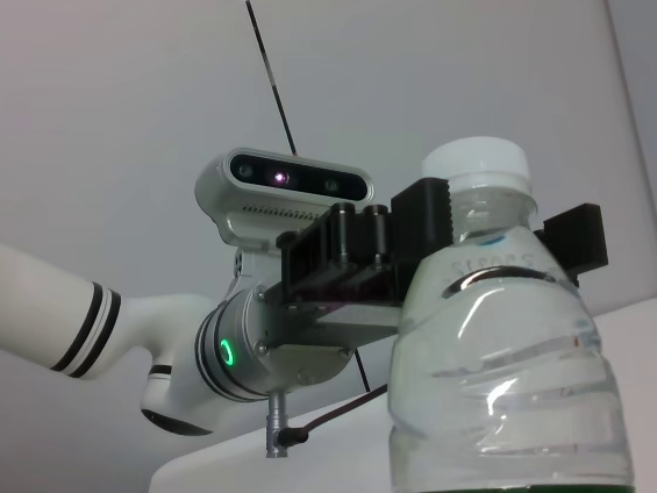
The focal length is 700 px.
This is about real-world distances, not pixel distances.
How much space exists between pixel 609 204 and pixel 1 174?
631 millimetres

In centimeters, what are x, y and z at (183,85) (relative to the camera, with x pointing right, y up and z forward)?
(-14.4, 16.0, 70.4)

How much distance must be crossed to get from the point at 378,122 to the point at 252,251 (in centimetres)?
41.3

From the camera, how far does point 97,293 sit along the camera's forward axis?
44.3cm

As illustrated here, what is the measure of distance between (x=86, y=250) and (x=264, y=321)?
1.559 feet

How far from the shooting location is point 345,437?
683 mm

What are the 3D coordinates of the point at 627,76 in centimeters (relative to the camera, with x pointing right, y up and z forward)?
(31.2, 17.8, 73.9)

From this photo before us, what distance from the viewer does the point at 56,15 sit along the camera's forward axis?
0.678 meters

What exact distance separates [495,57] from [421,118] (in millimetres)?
98

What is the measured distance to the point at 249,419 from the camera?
0.772 metres

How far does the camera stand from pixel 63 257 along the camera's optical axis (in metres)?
0.719

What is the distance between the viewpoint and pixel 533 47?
0.735 metres

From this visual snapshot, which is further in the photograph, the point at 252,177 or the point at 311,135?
the point at 311,135

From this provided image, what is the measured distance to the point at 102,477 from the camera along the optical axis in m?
0.756

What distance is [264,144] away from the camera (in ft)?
2.379

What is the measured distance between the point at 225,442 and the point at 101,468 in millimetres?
131

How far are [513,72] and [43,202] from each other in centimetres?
49.7

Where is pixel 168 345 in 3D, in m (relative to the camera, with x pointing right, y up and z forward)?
(-0.103, -0.064, 0.453)

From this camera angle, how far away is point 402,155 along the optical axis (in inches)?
29.35

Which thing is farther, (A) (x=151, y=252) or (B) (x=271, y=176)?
(A) (x=151, y=252)

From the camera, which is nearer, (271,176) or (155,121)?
(271,176)
